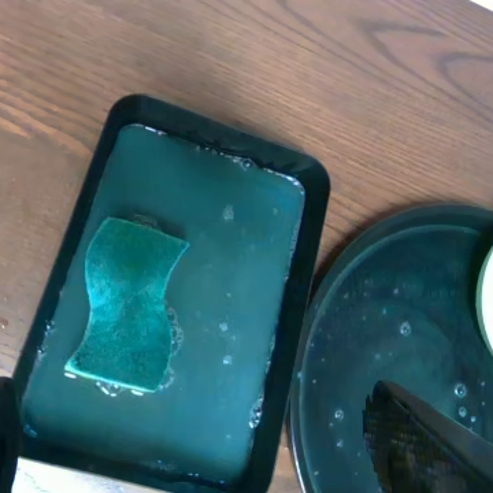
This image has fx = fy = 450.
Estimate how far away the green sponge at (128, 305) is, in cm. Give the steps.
True size ~ 11.6 cm
Edge pixels: (114, 384), (143, 224)
Size in the image = sqrt((143 - 114)**2 + (384 - 224)**2) = 163 px
Depth = focal length * true size / size in the image = 450 * 11.6 / 163 = 32.0 cm
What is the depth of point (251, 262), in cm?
37.2
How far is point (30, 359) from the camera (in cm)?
31.3
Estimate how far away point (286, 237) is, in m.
0.384
